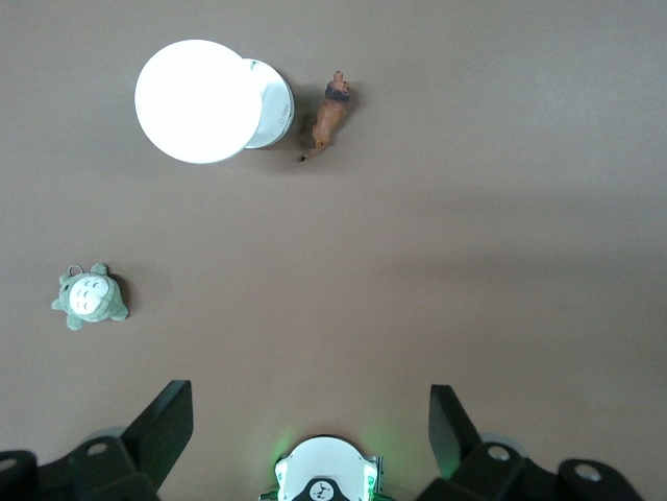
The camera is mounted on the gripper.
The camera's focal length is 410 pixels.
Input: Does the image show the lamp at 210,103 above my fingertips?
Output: Yes.
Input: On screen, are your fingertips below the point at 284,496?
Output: No.
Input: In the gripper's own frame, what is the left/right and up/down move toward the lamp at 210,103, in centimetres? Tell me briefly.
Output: Move the gripper 10.9 cm left and 18.5 cm up.
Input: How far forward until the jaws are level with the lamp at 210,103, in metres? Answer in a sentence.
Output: In the pointing direction, the distance still to close between the jaws and the lamp at 210,103 is 0.231 m.
